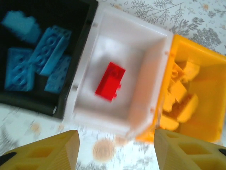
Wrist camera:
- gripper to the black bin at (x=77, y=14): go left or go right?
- left
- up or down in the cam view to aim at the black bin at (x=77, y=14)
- up
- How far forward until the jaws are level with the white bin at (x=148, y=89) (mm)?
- 122 mm
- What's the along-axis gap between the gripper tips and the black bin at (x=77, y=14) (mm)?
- 172 mm
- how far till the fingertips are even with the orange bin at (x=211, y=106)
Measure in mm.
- 129 mm
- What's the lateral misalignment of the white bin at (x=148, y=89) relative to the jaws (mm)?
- right 51 mm
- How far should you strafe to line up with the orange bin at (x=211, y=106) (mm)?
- right 169 mm
